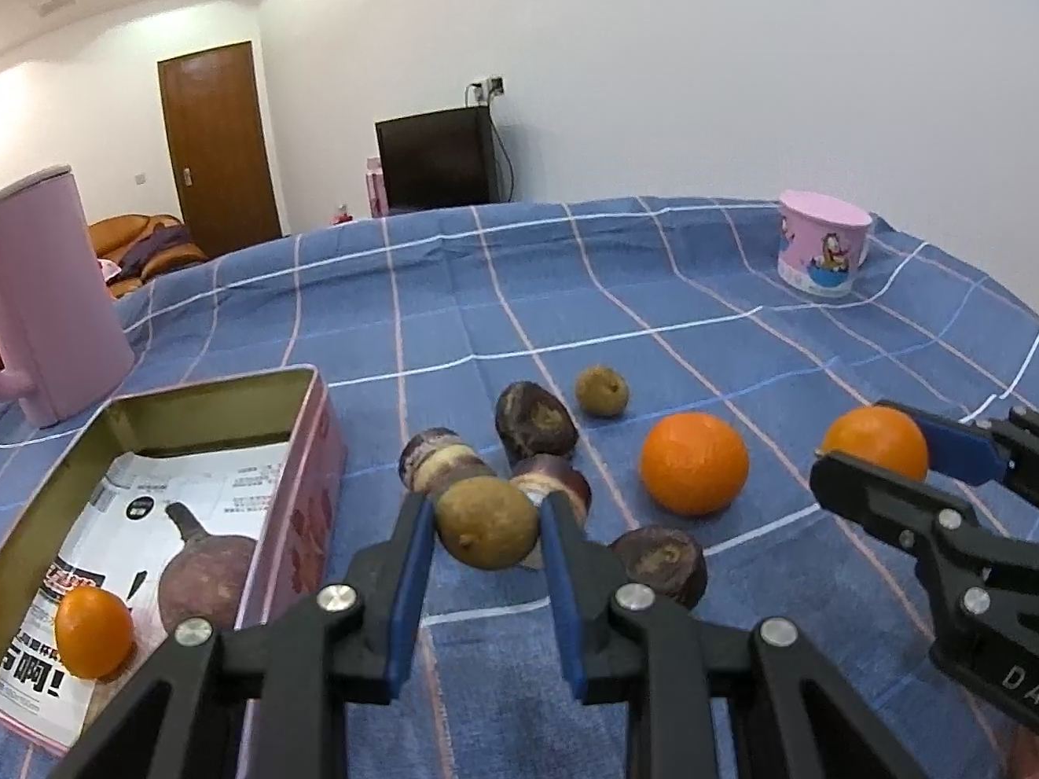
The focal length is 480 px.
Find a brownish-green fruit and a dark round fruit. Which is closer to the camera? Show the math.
Brownish-green fruit: pixel (488, 523), depth ≈ 11.5 cm
Dark round fruit: pixel (662, 560), depth ≈ 14.4 cm
Compare the depths: 11.5 < 14.4
Answer: brownish-green fruit
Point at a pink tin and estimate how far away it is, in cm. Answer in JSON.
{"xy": [824, 237], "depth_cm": 34.7}
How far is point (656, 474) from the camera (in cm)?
18.2
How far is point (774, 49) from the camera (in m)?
0.760
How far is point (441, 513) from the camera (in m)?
0.121
